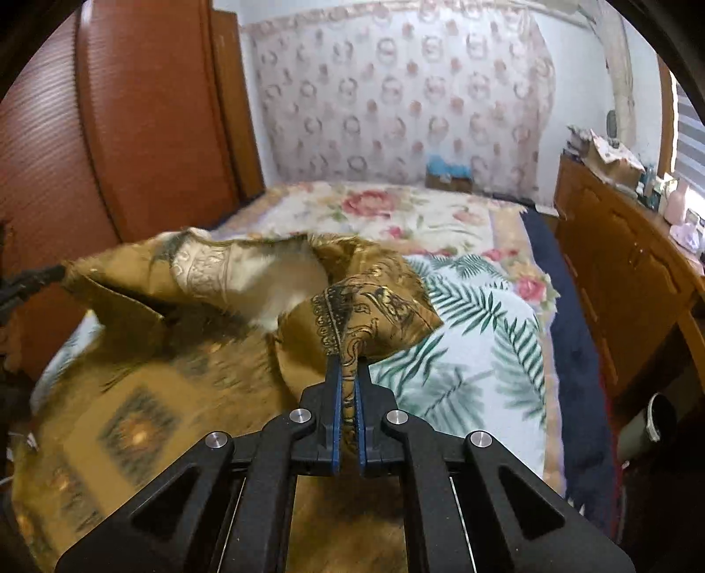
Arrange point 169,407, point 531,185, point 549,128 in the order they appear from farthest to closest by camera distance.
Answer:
1. point 531,185
2. point 549,128
3. point 169,407

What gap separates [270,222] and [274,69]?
5.190 ft

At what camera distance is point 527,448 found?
150 millimetres

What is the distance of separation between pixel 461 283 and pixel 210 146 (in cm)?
133.8

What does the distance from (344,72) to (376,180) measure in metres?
0.915

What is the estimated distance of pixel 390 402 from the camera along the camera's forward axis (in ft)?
0.288

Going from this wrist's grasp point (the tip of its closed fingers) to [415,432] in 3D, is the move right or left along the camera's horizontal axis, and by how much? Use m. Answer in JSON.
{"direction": "right", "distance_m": 0.019}

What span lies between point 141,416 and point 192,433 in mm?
77

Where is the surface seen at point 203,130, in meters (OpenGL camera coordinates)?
(-0.691, 0.787, -1.021)

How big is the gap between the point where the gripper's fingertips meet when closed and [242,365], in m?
0.140

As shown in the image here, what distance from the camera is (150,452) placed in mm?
166

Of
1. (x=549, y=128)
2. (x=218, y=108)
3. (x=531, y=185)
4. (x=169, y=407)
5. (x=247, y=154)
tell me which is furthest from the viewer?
(x=247, y=154)

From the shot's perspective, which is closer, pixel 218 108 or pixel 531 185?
pixel 218 108

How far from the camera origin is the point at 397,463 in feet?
0.208

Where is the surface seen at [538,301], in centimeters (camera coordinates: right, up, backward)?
(54.3, -2.6, -62.5)

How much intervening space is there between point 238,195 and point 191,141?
448mm

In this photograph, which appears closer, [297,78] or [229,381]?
[229,381]

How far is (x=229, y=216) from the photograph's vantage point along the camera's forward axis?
118.3cm

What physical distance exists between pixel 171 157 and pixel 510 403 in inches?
52.64

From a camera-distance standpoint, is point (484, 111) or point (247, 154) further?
point (247, 154)

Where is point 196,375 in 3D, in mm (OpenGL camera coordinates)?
(-145, -81, -229)

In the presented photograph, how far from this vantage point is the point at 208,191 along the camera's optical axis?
1.165 meters

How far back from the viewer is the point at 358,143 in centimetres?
186.4

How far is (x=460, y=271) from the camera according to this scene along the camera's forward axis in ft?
2.135

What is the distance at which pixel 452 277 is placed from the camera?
0.648 m

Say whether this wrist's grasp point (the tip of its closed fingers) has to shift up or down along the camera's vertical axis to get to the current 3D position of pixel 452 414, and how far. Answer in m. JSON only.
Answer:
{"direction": "down", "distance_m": 0.062}

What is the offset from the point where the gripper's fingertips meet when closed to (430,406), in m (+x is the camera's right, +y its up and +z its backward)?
(0.068, -0.056, -0.070)
